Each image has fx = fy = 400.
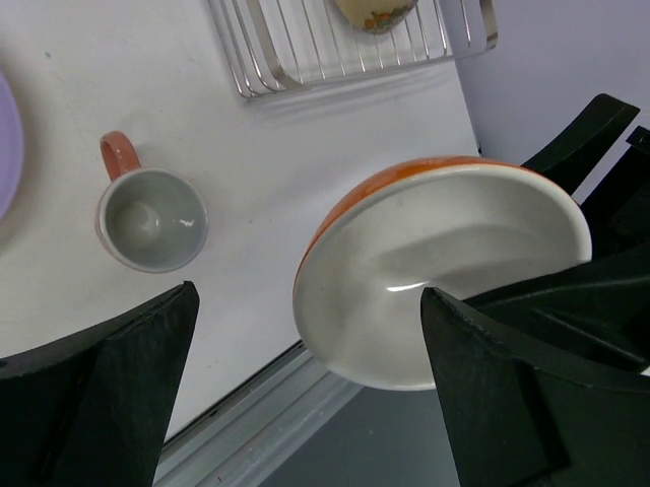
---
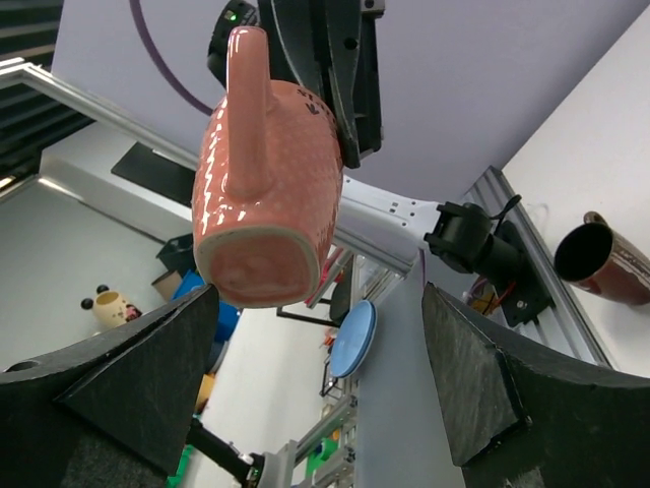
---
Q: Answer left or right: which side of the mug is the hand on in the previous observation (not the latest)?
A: Right
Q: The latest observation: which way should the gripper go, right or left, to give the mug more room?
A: Left
